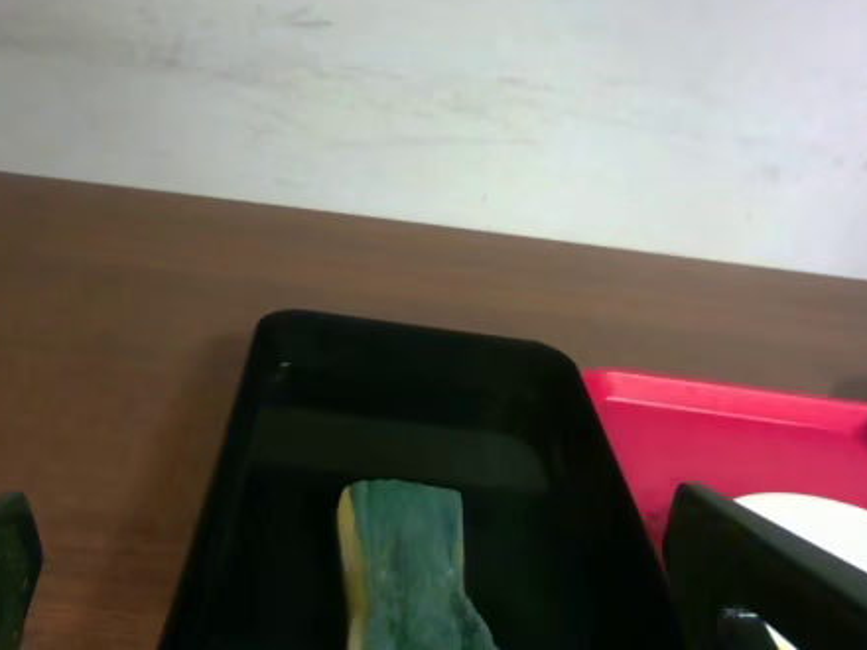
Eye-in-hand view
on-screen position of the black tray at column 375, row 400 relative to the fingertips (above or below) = above
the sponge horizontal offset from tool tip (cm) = 1.9 to the right
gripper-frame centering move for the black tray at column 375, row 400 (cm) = 1.1 to the right and 15.1 down
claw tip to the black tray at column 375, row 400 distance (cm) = 28.8
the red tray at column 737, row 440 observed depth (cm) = 39.8
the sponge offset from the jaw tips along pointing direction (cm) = 13.1
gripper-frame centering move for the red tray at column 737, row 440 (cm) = 23.9 to the right and 18.4 down
